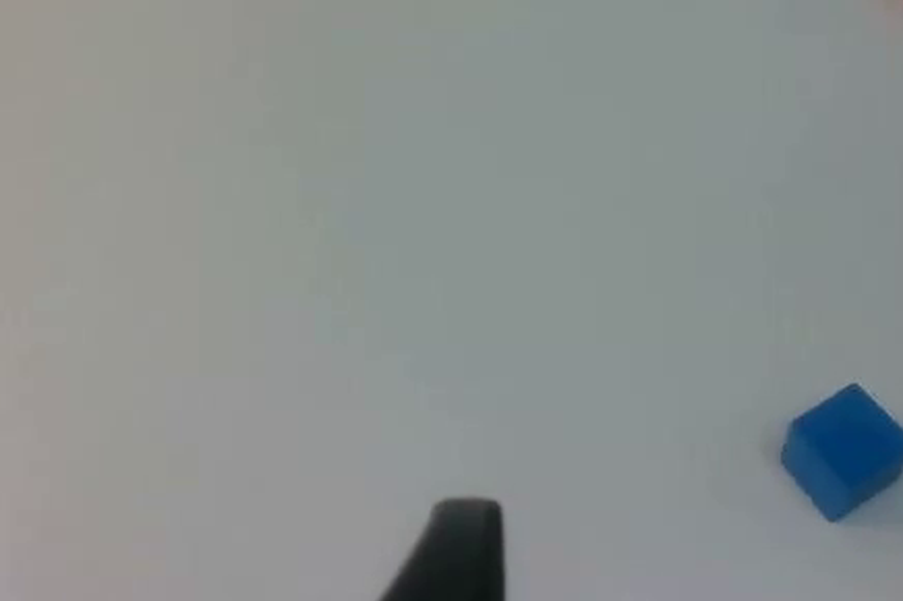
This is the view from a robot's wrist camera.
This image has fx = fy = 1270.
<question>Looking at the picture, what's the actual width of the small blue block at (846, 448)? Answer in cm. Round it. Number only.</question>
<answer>4</answer>
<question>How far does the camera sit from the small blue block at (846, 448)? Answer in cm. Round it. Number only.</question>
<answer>42</answer>
